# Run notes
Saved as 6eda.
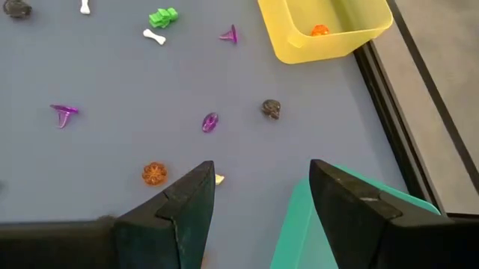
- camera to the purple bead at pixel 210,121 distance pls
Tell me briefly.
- Around 26.9 cm.
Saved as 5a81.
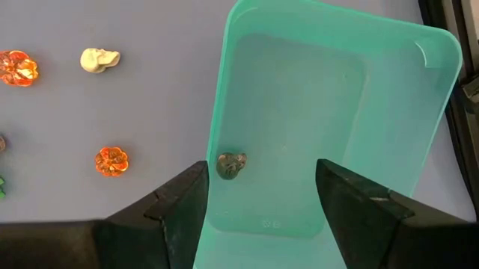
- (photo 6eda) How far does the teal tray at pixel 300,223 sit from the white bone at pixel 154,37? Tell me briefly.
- ~25.3 cm
